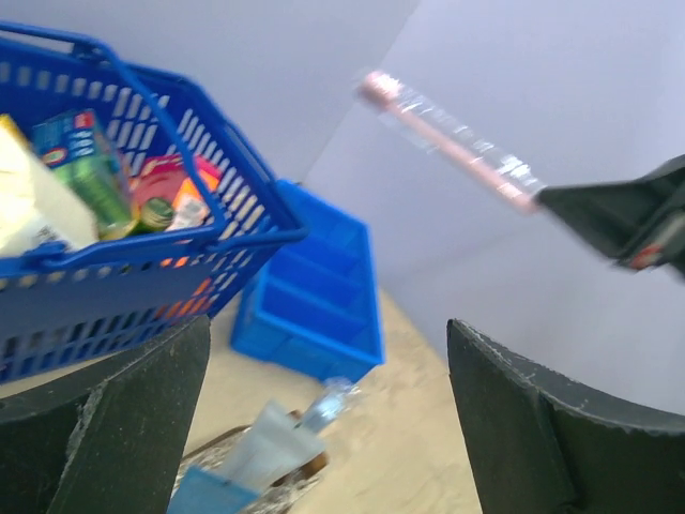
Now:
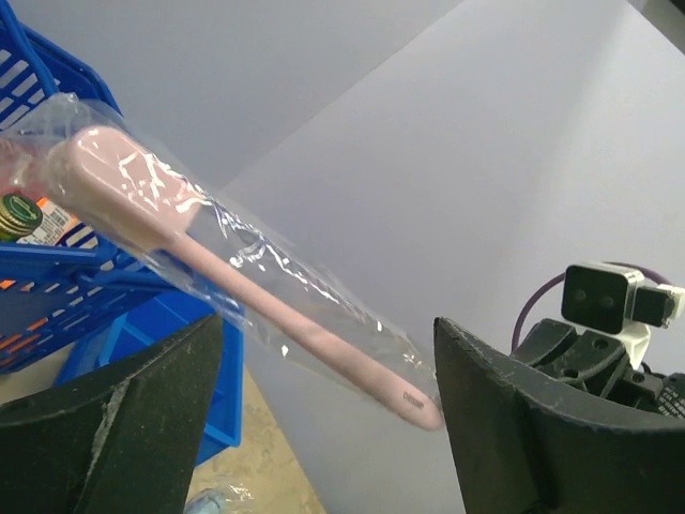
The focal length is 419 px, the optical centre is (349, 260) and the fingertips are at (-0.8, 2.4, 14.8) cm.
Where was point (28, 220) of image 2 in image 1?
[167, 213]
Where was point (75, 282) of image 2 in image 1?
[204, 252]
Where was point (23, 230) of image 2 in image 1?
[166, 222]
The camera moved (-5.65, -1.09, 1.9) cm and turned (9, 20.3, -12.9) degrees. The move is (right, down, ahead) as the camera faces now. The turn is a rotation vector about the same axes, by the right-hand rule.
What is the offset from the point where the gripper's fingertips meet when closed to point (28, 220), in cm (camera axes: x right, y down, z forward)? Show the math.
In image 1: (167, 213)
Lens distortion: small
Corrected for the turn = (167, 213) rotated by (-9, -20.3, 12.9) degrees = (-33, 207)
Shift in x = -33 - 28 = -61 px
Pixels from centre = -33 - 349 = -382 px
Depth = (focal length * move right - pixels from centre * move ahead) / shift = (419 * (-5.65) - (-382) * 1.9) / (-61) = (-2367.35 - (-725.8)) / (-61) = -1641.55 / (-61) = 26.9 cm
Right of the camera ~ -20.9 cm
Down from the camera ~ -2.6 cm
Offset = (right, down, depth) - fingertips = (-20.9, -2.6, 26.9) - (-0.8, 2.4, 14.8) = (-20.1, -5.0, 12.1) cm
If I closed now, would that point be between the fingertips? no
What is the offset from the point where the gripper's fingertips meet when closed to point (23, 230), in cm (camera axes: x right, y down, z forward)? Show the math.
In image 1: (166, 222)
Lens distortion: small
Corrected for the turn = (166, 222) rotated by (-9, -20.3, 12.9) degrees = (-39, 217)
Shift in x = -39 - 23 = -62 px
Pixels from centre = -39 - 349 = -388 px
Depth = (focal length * move right - pixels from centre * move ahead) / shift = (419 * (-5.65) - (-388) * 1.9) / (-62) = (-2367.35 - (-737.2)) / (-62) = -1630.15 / (-62) = 26.3 cm
Right of the camera ~ -20.8 cm
Down from the camera ~ -1.9 cm
Offset = (right, down, depth) - fingertips = (-20.8, -1.9, 26.3) - (-0.8, 2.4, 14.8) = (-20.0, -4.3, 11.5) cm
If I closed now, would that point be between the fingertips? no
